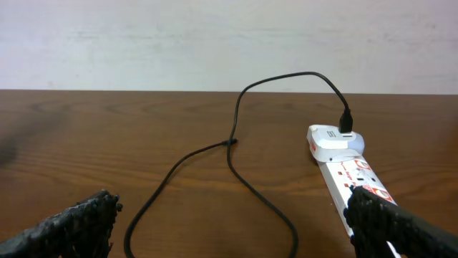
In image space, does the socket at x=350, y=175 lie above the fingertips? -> Yes.
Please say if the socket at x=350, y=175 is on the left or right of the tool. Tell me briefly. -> Should be right.
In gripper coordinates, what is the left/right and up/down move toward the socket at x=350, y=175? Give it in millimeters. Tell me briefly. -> Move 157 mm right and 108 mm down.
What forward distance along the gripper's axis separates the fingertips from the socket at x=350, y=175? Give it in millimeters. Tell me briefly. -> The socket at x=350, y=175 is 174 mm ahead.
